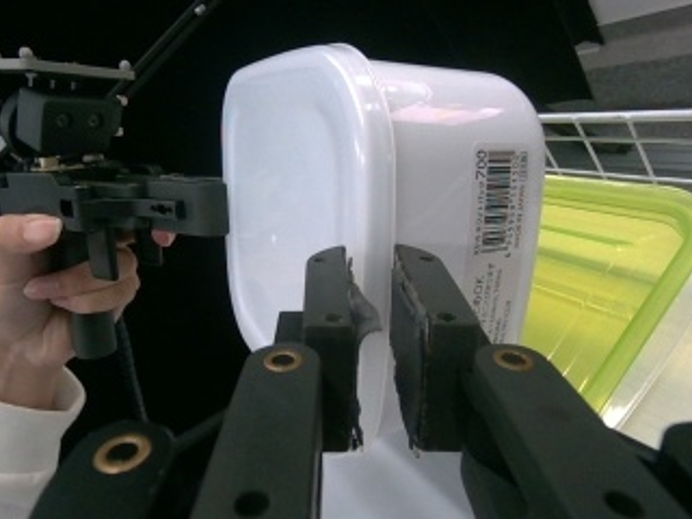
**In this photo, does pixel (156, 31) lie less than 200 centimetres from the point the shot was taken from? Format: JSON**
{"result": true}

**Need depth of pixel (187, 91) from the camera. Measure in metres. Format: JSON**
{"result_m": 1.059}

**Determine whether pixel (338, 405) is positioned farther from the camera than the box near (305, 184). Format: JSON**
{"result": false}

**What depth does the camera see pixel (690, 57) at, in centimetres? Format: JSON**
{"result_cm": 138.8}

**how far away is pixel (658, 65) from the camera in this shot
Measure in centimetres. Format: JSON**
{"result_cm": 144.8}

